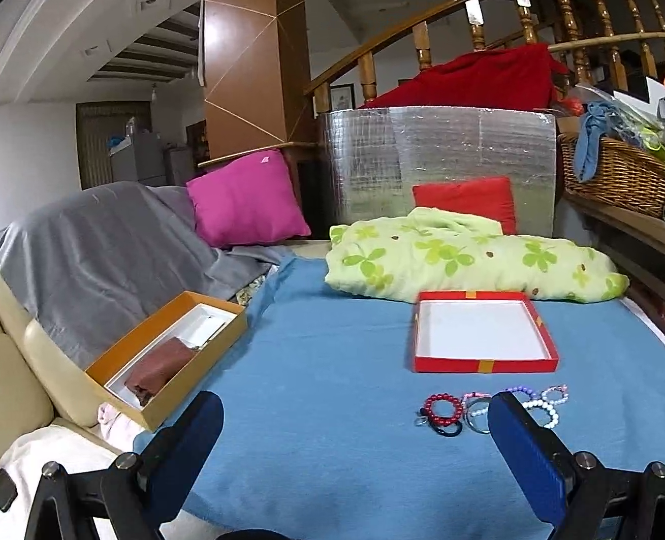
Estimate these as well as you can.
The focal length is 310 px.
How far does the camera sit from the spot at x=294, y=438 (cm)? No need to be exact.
40 centimetres
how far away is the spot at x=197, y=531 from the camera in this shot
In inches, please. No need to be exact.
10 inches
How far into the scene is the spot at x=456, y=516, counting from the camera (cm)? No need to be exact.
25 centimetres
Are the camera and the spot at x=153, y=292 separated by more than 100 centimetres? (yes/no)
No
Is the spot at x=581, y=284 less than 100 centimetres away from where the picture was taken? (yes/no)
Yes
